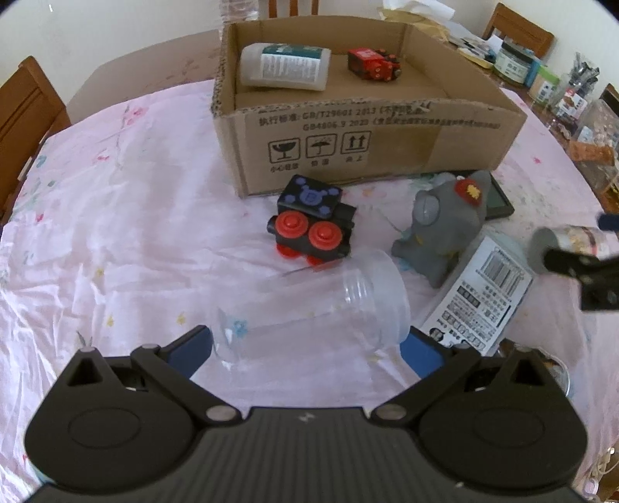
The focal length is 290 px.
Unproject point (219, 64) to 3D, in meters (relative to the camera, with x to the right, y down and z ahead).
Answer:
(-0.070, -0.158, 0.186)

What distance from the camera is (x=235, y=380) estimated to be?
15.1 centimetres

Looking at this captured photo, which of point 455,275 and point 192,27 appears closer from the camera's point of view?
point 455,275

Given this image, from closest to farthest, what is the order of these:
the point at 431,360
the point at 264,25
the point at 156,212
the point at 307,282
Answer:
the point at 431,360, the point at 307,282, the point at 156,212, the point at 264,25

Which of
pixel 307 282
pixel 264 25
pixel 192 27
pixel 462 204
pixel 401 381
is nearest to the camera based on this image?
pixel 462 204

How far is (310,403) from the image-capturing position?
147 millimetres

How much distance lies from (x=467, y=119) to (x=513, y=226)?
4.16 inches

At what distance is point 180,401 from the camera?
6.3 cm

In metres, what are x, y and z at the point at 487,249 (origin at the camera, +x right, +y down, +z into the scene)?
(0.116, -0.007, 0.158)

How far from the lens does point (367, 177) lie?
0.215 meters

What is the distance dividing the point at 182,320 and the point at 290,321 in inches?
2.67

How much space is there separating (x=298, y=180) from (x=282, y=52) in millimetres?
144

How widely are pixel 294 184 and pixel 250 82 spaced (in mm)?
142

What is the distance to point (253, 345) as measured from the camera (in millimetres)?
162

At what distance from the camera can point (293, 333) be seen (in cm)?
16.6

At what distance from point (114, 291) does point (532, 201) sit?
38.1 centimetres

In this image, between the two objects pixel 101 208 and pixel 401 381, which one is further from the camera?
pixel 101 208

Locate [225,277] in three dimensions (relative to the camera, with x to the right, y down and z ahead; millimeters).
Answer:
(-52, 11, 181)

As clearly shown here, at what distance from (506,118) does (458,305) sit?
0.522 ft

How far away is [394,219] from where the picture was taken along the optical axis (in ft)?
0.676

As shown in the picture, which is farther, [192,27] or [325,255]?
[192,27]

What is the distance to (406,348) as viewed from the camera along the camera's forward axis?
4.88 inches

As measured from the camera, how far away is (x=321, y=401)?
0.484 ft
